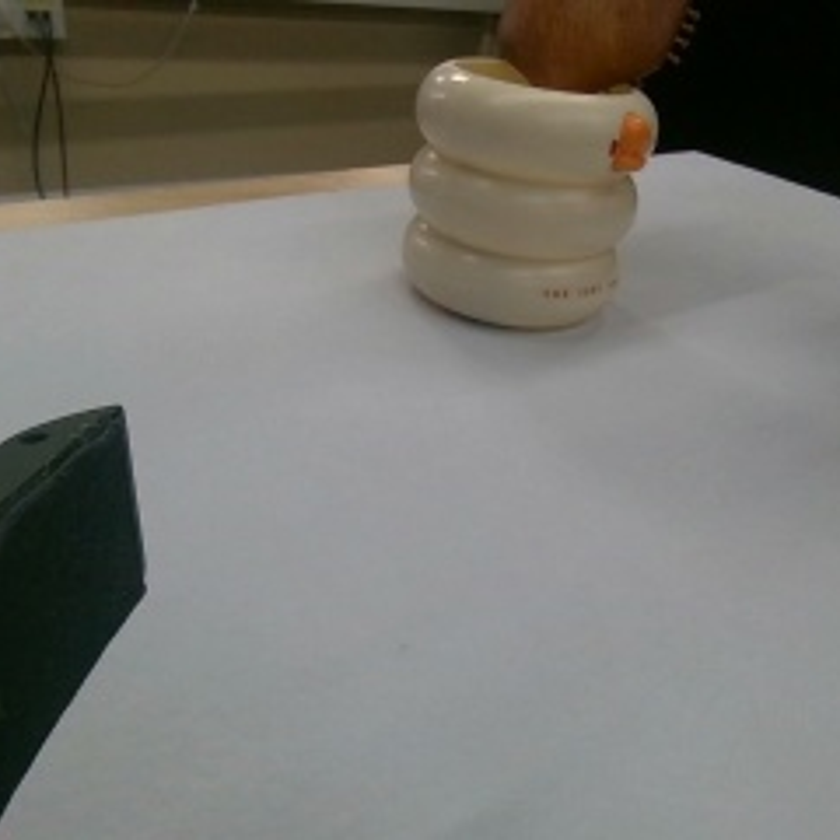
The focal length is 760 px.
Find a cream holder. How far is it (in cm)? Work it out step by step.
Position in the image: (530, 159)
Edges: (493, 319), (542, 90)
Apparent size = √((542 − 493)² + (319 − 90)²) = 234 px
Real size ≈ 9.3 cm
Depth = focal length × real size ÷ apparent size = 760 × 9.3 ÷ 234 = 30.2 cm
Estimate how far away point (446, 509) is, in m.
0.233
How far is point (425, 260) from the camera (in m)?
0.341
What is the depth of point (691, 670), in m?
0.190
